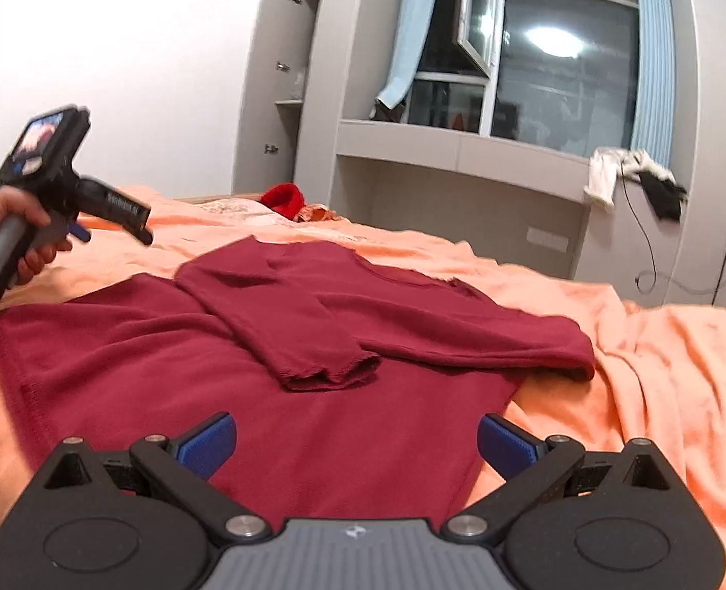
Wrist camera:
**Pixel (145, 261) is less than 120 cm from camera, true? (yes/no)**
Yes.

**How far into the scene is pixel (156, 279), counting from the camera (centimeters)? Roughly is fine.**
37 cm or so.

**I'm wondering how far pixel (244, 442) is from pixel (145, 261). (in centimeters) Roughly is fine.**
I get 42 cm.

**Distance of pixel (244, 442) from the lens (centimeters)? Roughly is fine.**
The camera is 19 cm from pixel (244, 442).

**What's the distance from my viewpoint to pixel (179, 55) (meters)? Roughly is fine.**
Its depth is about 1.53 m.

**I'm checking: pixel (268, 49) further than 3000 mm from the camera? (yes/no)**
No.

